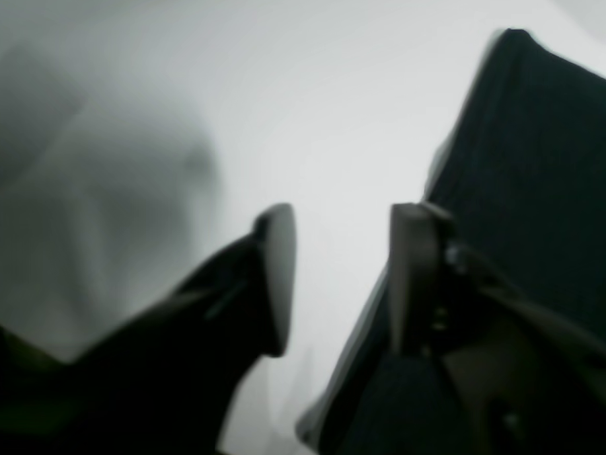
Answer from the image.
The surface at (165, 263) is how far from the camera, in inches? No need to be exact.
9 inches
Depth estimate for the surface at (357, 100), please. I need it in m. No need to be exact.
0.26 meters
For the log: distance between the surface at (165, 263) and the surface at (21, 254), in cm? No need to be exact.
8 centimeters
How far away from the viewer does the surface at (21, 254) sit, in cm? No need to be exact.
24 centimeters
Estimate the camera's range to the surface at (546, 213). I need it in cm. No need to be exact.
22 centimeters
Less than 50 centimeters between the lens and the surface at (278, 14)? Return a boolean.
True
